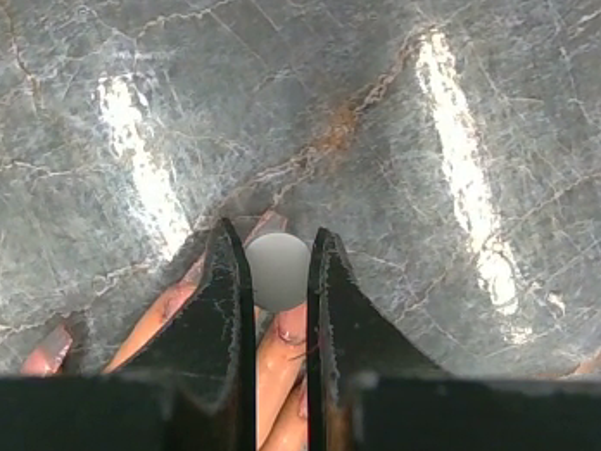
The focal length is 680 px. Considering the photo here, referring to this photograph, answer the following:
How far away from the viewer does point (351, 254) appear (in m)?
0.197

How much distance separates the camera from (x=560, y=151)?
18.0cm

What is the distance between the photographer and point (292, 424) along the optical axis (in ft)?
0.659

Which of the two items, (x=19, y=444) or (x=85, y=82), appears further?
(x=85, y=82)

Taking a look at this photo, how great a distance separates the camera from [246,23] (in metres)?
0.173

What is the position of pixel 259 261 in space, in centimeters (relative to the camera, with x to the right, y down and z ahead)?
(-0.8, 0.7, 12.7)

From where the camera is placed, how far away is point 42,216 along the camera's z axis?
19.9 centimetres

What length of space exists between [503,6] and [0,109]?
0.140 metres

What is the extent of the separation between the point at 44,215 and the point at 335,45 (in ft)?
0.325

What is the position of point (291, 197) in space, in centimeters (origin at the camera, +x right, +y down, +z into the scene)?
(-0.3, -0.8, 19.1)

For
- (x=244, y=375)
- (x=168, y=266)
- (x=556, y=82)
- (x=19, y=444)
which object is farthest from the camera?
(x=168, y=266)

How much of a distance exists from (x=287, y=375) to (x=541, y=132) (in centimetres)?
9.5

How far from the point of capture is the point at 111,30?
17.6 cm

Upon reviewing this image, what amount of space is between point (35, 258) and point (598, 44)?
17.0 cm

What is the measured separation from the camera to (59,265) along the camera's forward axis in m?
0.205

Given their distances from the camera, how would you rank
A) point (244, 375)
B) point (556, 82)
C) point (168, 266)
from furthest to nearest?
point (168, 266) → point (556, 82) → point (244, 375)

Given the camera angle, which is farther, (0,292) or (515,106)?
(0,292)

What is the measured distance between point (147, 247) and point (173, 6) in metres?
0.071

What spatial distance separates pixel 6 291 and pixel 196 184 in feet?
0.235

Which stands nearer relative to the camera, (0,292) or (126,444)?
(126,444)

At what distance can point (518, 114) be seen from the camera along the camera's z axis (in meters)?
0.177

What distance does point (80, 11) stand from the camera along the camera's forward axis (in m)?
0.174

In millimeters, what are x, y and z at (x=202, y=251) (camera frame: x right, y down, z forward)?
(-29, 7, 200)
